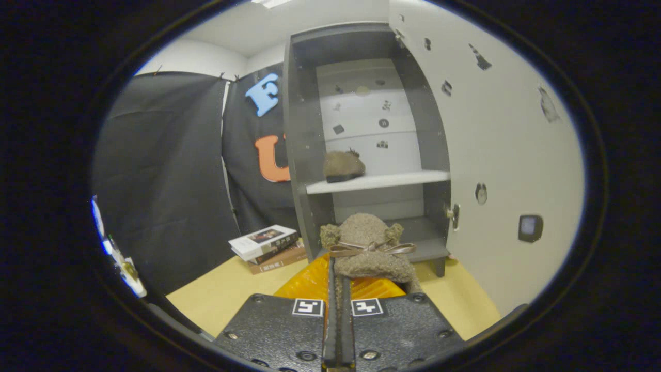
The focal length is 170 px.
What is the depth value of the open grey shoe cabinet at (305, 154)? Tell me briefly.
Looks like 41.1 centimeters.
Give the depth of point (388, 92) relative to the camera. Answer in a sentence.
It's 53.3 centimeters away.
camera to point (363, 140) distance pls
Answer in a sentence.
Its depth is about 59.4 centimeters.
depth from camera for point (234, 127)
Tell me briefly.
Looks like 84.1 centimeters.
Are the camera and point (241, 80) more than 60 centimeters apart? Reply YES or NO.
YES
